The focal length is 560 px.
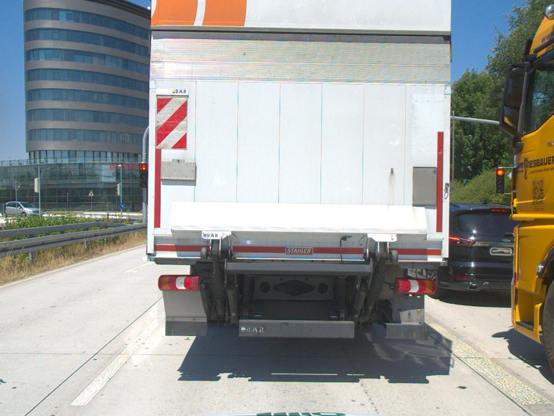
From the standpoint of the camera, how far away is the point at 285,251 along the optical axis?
464cm

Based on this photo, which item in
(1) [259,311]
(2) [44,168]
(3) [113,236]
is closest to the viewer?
(1) [259,311]

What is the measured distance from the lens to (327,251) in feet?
15.2

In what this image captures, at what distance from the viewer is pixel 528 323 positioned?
5.62 m

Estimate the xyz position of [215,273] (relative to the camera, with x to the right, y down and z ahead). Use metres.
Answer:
(-0.76, 0.77, 6.91)

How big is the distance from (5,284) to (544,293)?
375 inches

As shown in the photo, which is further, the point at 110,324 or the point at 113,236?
the point at 113,236

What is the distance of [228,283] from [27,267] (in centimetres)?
759

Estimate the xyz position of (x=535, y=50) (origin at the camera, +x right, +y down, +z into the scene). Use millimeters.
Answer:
(2650, -1536, 5748)

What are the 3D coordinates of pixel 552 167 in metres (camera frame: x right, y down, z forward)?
(2.59, -0.36, 5.28)

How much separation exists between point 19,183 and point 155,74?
38.1m

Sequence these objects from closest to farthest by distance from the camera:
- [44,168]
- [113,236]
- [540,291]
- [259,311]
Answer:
[259,311] < [540,291] < [113,236] < [44,168]

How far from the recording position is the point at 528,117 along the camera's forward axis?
19.3 ft

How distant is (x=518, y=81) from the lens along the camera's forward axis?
5653 mm

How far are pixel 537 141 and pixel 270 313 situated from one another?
3102 mm

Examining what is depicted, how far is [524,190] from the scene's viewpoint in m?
5.91

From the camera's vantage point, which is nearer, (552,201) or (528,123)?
(552,201)

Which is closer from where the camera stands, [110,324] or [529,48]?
[529,48]

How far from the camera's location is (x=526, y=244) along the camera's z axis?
576 centimetres

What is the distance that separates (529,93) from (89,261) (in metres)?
12.3

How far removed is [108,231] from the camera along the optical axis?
1898cm

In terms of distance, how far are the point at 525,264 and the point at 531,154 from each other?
108 centimetres

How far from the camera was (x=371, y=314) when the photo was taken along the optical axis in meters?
5.05
